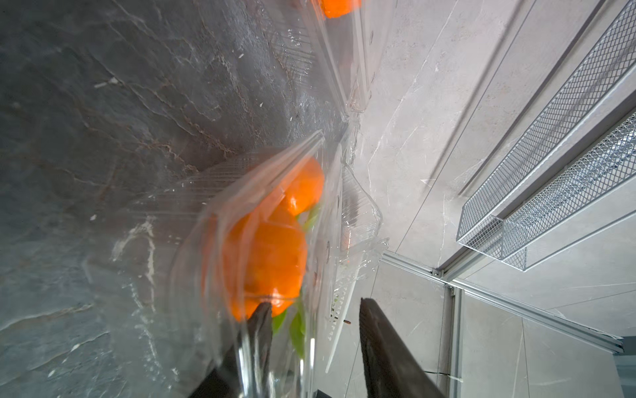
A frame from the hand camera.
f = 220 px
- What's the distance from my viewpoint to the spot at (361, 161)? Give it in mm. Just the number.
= 589
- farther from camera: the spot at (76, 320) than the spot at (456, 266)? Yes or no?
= no
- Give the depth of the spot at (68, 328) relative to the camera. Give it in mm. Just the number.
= 99
